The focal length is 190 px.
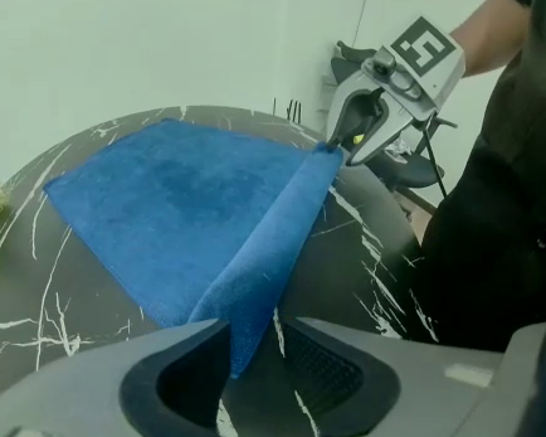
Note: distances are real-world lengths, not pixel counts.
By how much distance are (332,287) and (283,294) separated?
0.137ft

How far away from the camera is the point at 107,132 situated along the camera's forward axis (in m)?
0.333

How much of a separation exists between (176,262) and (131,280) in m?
0.042

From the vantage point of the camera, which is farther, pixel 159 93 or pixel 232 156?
pixel 159 93

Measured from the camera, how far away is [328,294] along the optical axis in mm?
144

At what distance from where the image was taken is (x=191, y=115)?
405 mm

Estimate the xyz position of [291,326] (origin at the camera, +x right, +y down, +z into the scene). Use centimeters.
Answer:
(1.1, 5.9, 9.5)

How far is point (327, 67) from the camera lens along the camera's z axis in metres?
1.161

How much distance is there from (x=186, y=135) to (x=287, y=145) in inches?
7.32

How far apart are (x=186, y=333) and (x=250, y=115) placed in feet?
1.508

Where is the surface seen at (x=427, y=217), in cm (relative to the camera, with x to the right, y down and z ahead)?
(132.5, -2.2, 141.8)

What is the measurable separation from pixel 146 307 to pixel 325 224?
180 millimetres

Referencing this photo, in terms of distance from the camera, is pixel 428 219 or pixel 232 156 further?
pixel 428 219

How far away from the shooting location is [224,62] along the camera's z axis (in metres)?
0.780

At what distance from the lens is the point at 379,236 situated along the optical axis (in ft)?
0.641

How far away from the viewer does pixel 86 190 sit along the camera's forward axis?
0.630ft

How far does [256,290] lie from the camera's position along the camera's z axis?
0.135m

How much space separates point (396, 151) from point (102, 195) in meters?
1.392

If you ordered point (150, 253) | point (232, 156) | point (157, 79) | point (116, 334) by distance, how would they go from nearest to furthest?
1. point (116, 334)
2. point (150, 253)
3. point (232, 156)
4. point (157, 79)

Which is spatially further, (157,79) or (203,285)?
(157,79)

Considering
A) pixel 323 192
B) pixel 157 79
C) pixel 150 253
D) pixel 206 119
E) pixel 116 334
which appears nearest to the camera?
pixel 116 334

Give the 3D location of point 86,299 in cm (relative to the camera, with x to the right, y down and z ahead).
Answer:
(-15.4, 6.7, 10.7)

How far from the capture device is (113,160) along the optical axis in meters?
0.248
